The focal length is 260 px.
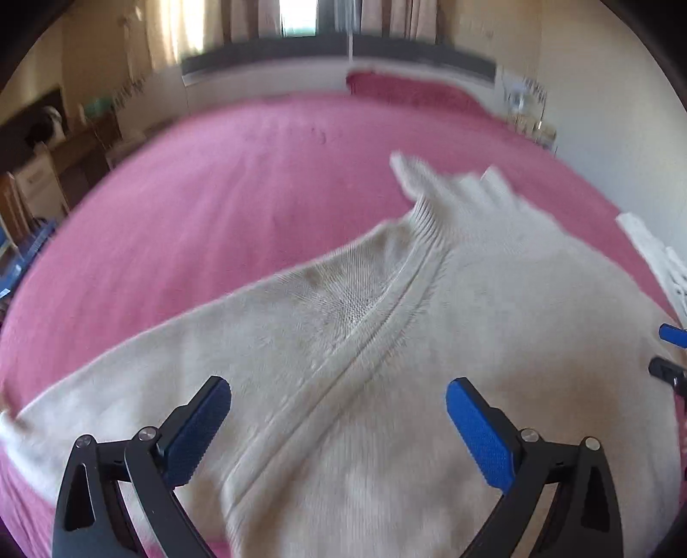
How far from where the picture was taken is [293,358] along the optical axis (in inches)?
5.02

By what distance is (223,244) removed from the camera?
0.191 m

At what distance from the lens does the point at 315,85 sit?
3.367ft

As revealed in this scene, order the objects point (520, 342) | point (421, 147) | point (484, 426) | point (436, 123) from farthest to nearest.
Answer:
point (436, 123)
point (421, 147)
point (520, 342)
point (484, 426)

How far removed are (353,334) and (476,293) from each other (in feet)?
0.286

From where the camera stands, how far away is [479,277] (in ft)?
0.540

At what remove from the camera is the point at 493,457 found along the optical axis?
0.061 metres

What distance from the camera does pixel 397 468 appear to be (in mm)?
93

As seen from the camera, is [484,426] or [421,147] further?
[421,147]

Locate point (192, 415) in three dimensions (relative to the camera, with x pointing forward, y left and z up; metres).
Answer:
(0.073, 0.048, -0.039)

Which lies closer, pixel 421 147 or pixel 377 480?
pixel 377 480

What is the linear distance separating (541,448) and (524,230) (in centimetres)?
23.0

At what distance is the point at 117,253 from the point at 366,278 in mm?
239

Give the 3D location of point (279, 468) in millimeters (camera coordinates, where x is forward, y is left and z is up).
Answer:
(93, 24, -72)

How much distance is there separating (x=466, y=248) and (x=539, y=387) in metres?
0.116

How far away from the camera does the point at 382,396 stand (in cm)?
11.5

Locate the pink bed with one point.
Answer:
[215, 193]

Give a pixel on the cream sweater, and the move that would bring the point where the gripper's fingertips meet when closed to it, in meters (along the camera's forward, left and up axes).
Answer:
(387,365), offset (-0.005, -0.025, 0.002)

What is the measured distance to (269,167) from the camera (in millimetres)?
292
